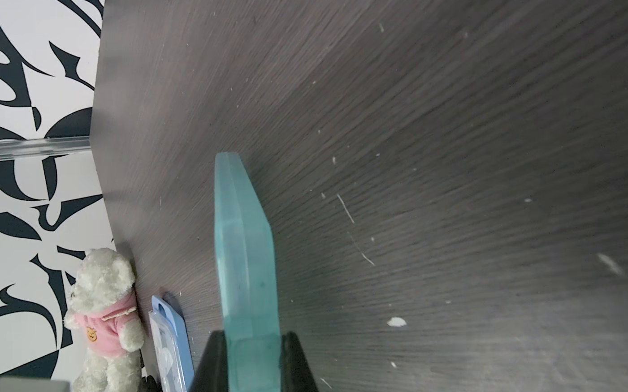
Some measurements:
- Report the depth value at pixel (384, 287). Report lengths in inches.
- About 6.4 in from the camera.
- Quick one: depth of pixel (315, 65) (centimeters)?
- Somewhere near 16.4 cm.
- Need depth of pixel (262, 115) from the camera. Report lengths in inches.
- Pixel (262, 115) sits about 8.1 in away.
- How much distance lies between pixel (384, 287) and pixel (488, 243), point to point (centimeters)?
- About 5.5 cm, straight-line.
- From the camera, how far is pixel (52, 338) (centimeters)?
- Depth: 64.0 cm.
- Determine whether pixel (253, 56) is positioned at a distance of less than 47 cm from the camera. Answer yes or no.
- yes
